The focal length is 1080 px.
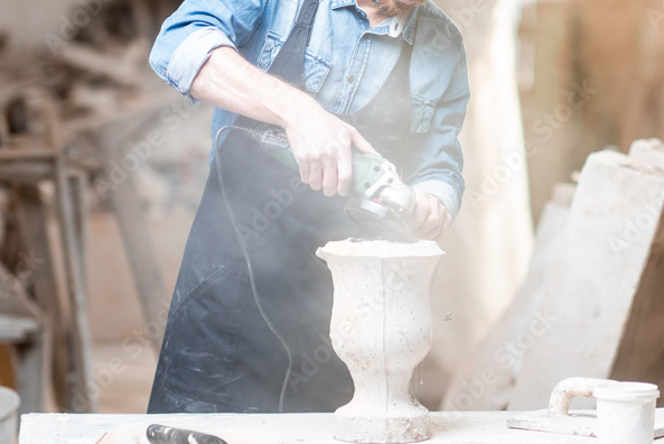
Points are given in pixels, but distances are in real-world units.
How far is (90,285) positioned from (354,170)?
664cm

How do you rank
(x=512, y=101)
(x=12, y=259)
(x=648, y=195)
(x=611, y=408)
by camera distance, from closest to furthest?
(x=611, y=408), (x=648, y=195), (x=512, y=101), (x=12, y=259)

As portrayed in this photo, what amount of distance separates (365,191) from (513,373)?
2.28 metres

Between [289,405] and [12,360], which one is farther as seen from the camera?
[12,360]

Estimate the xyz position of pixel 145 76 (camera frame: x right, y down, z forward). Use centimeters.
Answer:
(-161, -125, 937)

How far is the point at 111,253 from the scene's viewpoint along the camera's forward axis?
8701 millimetres

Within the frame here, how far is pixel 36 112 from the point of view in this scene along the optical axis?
8918 millimetres

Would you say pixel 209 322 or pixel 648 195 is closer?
pixel 209 322

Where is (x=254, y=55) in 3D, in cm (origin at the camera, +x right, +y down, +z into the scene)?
(-18, -39, 254)

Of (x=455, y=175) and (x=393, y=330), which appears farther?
(x=455, y=175)

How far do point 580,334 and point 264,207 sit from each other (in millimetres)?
1578

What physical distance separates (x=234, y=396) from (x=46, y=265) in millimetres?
2810

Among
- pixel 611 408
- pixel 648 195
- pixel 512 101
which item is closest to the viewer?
pixel 611 408

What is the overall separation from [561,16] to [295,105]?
6.72 meters

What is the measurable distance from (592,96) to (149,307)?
4.82 m

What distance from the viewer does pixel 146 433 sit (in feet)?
7.11

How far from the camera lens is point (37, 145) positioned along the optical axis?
296 inches

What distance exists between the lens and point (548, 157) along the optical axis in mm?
8615

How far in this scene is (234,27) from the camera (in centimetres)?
247

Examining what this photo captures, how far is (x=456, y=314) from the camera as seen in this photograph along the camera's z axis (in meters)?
5.71

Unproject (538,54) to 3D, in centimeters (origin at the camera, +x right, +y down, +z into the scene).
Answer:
(169, -138, 873)

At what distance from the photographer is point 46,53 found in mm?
9829

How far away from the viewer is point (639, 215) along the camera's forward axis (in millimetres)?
3581
